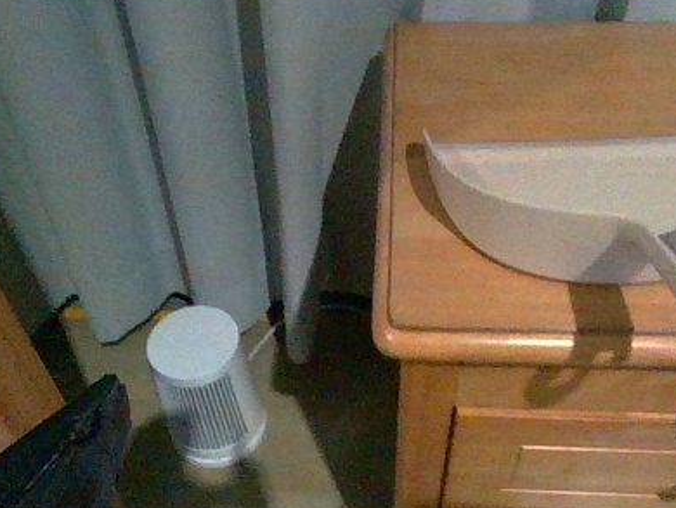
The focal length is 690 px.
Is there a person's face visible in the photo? No, there is no face visible in the photo.
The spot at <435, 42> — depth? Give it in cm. Around 65.3 centimeters.
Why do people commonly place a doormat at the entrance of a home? A doormat allows people to wipe dirt and moisture from their shoes before entering.
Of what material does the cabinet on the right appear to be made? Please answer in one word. Wood
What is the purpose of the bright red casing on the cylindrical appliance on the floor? The casing of the cylindrical appliance is white rather than bright red.
